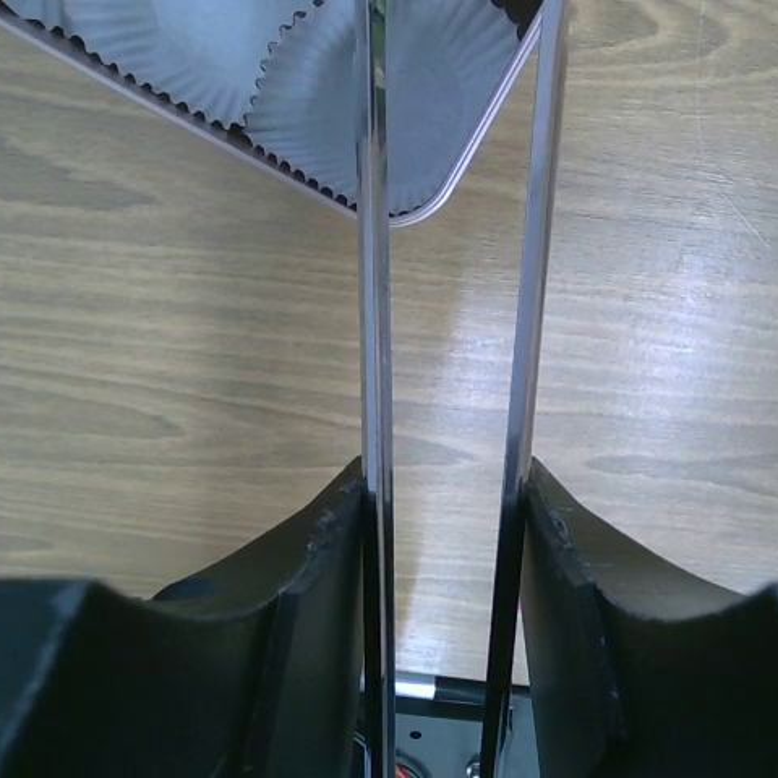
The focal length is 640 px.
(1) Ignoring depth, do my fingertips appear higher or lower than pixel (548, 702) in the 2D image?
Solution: Higher.
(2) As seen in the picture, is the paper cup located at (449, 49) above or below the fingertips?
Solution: Above.
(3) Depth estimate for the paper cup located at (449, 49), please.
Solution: 7.6 inches.
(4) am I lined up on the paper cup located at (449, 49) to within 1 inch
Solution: No.
